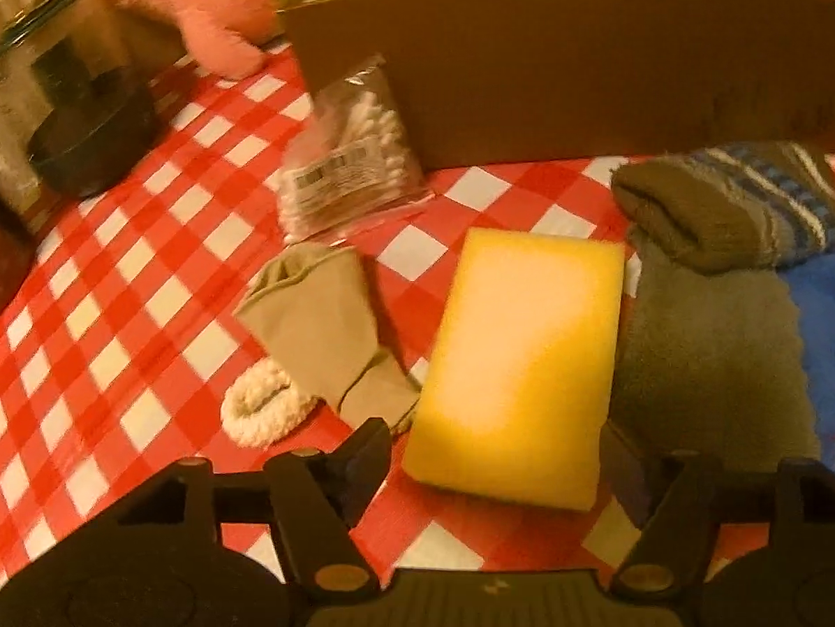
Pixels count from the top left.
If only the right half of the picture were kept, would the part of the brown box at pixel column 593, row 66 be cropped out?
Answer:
no
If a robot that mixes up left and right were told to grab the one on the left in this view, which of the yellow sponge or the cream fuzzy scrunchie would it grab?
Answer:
the yellow sponge
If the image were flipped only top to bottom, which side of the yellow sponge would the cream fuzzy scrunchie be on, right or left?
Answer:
left
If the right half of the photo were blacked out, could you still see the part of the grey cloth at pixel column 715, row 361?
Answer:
no
